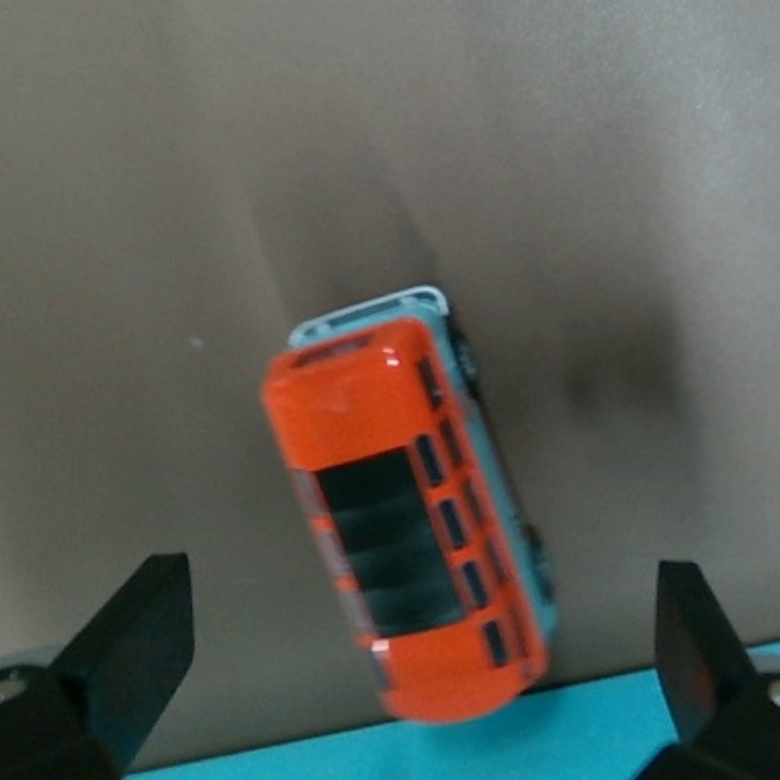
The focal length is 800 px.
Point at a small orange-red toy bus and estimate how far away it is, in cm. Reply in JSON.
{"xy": [426, 543], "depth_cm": 19.9}
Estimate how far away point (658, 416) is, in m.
0.24
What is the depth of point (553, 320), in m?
0.24
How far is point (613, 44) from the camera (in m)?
0.22
